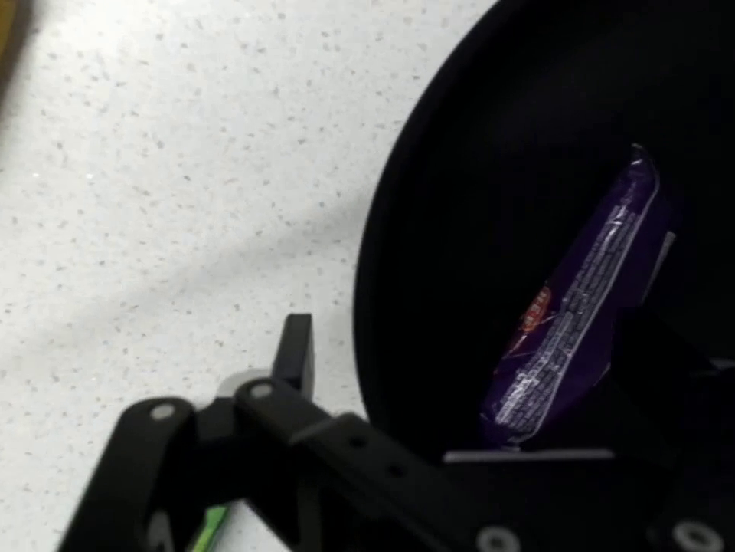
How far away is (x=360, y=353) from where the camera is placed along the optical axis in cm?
19.5

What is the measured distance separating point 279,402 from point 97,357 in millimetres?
186

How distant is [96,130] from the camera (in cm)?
22.6

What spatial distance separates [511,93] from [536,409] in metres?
0.128

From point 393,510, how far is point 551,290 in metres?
0.165

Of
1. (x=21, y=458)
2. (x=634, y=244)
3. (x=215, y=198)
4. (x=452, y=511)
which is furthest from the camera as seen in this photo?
(x=21, y=458)

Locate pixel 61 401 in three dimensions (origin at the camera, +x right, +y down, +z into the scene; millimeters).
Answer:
(-146, 60, 266)

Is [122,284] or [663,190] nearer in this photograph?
[663,190]

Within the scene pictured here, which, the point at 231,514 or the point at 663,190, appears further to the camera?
the point at 231,514

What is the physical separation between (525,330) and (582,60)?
11.0 cm

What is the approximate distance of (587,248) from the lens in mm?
216

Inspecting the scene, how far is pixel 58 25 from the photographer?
0.213 meters

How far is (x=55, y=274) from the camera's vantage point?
0.245m

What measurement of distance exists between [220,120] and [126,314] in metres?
0.098

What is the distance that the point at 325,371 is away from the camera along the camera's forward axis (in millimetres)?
265

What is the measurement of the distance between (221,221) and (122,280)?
0.175 feet

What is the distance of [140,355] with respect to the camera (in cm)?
25.9

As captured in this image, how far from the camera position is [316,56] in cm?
22.0

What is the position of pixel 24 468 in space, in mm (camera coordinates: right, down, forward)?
(-171, 96, 277)

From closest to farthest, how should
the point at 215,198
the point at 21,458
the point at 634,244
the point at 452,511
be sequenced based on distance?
1. the point at 452,511
2. the point at 634,244
3. the point at 215,198
4. the point at 21,458

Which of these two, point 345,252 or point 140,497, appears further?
point 345,252

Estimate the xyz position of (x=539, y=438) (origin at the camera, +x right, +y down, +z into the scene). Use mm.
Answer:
(74, 70, 244)

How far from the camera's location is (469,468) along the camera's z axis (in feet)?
0.304
